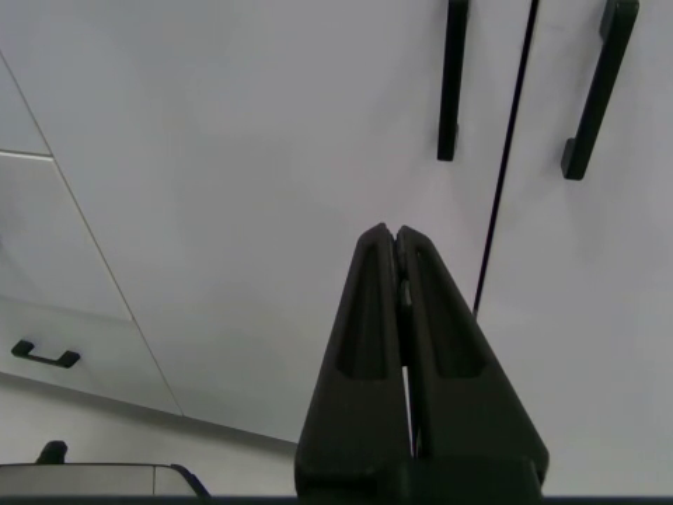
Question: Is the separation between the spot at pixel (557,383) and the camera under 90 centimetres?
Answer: yes

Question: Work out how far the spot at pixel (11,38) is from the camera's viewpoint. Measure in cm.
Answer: ~35.1 centimetres

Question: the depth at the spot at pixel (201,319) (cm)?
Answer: ~51.0 centimetres

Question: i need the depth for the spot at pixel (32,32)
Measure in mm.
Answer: ~341 millimetres

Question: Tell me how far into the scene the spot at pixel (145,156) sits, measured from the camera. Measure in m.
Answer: ~0.383 metres

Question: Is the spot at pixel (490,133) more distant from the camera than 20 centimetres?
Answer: yes

